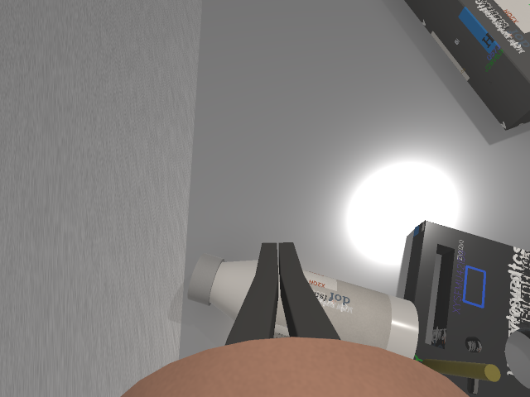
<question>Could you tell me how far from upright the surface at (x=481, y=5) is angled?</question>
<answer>approximately 90 degrees</answer>
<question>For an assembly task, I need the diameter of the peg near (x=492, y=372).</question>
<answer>approximately 0.7 cm</answer>
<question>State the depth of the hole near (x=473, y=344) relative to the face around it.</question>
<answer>approximately 1.4 cm</answer>
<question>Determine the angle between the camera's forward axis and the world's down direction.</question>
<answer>approximately 23 degrees</answer>
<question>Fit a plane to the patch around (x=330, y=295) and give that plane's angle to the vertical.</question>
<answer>approximately 68 degrees</answer>
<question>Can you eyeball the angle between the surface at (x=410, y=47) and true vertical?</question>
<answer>approximately 90 degrees</answer>
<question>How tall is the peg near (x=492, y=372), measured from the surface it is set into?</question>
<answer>approximately 6.1 cm</answer>
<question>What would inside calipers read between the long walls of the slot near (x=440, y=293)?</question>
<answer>approximately 1.2 cm</answer>
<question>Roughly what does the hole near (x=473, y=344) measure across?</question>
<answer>approximately 1.0 cm</answer>
